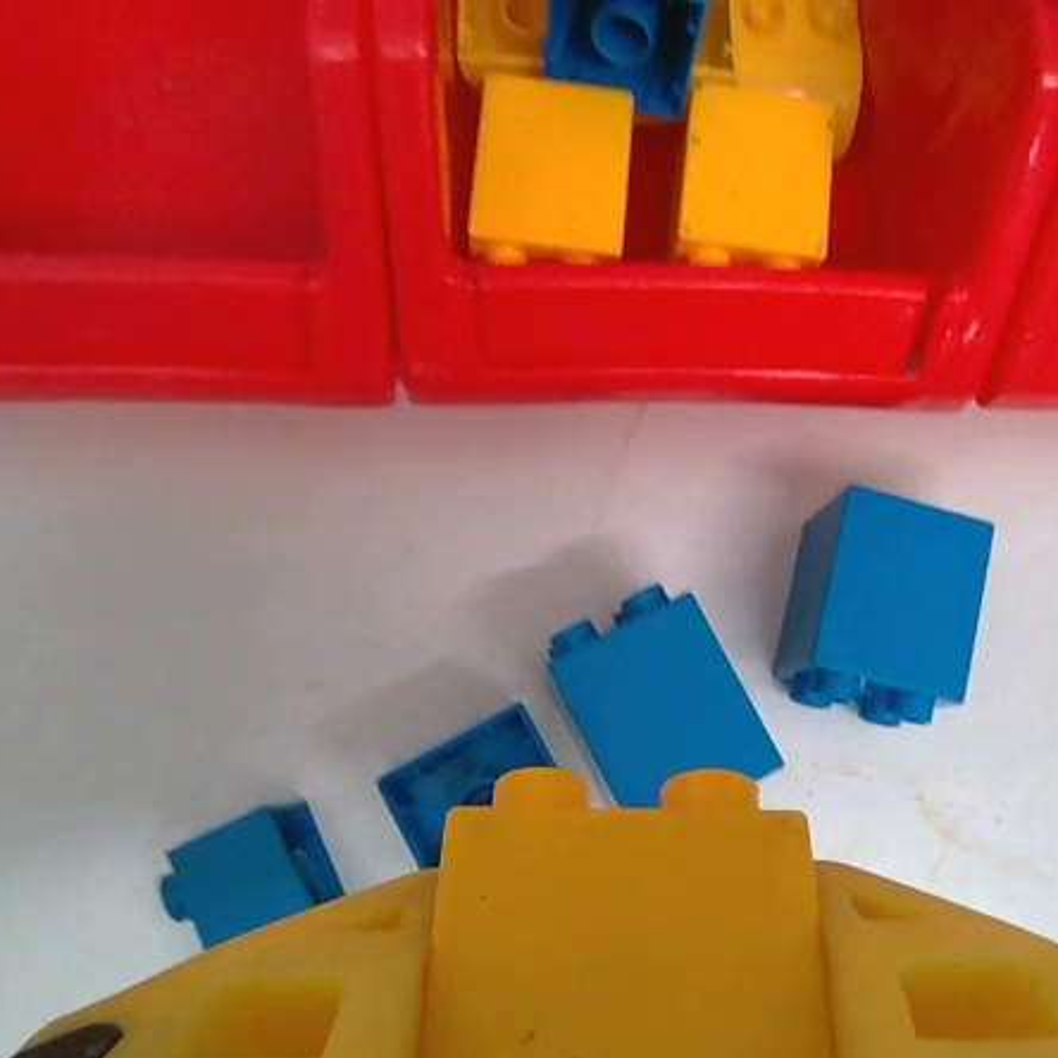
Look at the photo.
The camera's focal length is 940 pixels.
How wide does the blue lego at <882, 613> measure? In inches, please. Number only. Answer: 1.5
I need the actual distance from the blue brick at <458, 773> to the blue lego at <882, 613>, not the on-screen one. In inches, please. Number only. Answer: 3.5
